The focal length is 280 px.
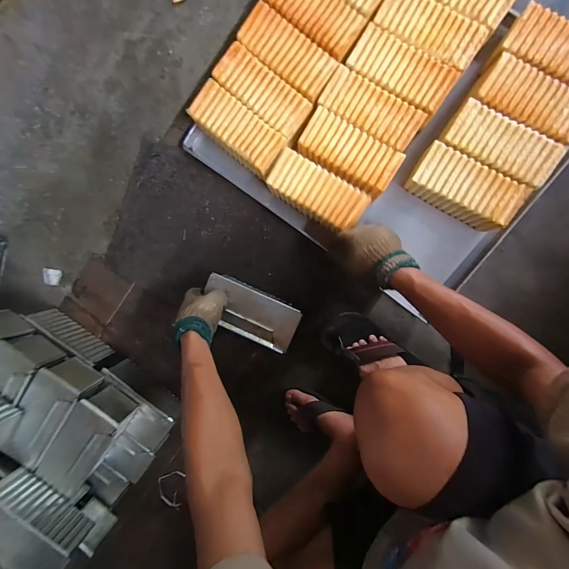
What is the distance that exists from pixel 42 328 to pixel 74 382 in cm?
18.4

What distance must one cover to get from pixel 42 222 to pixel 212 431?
72.8 centimetres

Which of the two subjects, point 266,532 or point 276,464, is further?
point 276,464

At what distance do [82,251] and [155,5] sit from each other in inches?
23.30

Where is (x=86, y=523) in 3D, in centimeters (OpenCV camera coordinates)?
(-39.6, 47.7, 55.2)

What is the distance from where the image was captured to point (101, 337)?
0.699m

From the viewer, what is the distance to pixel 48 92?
668 mm

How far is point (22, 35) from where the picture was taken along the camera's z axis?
65.3 centimetres

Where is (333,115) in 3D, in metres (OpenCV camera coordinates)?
(0.093, -0.319, 0.520)

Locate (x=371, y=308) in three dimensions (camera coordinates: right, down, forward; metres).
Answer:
(0.195, 0.054, 0.616)

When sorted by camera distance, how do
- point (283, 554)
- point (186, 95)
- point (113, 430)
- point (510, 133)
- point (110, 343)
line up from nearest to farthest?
point (283, 554)
point (510, 133)
point (113, 430)
point (186, 95)
point (110, 343)

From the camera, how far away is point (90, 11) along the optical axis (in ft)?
2.148

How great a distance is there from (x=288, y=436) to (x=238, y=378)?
18.8 centimetres

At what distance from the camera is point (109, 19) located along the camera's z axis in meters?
0.644

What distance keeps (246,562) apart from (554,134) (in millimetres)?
747

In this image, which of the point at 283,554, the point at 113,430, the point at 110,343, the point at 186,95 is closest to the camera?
the point at 283,554

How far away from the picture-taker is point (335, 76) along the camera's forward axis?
20.16 inches

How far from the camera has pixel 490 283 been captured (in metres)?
0.573

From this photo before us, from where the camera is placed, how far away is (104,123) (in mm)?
659

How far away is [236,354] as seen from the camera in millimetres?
670

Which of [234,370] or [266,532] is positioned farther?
[234,370]

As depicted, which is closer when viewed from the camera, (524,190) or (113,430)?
(524,190)

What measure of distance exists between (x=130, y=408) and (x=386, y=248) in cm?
63.7
